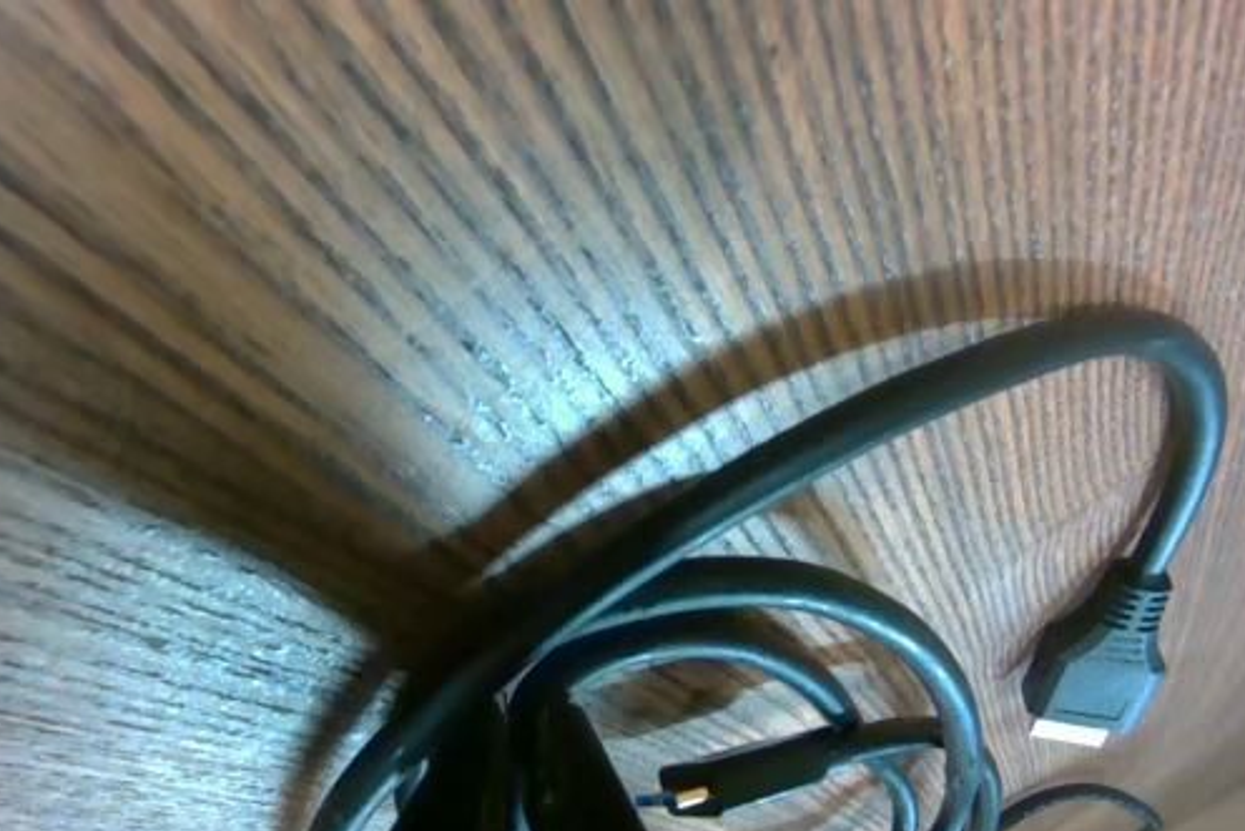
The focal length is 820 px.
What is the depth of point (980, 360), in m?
0.089
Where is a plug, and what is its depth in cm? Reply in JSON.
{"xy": [1093, 676], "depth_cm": 17.5}
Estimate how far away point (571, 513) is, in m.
0.082
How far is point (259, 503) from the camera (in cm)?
6.5
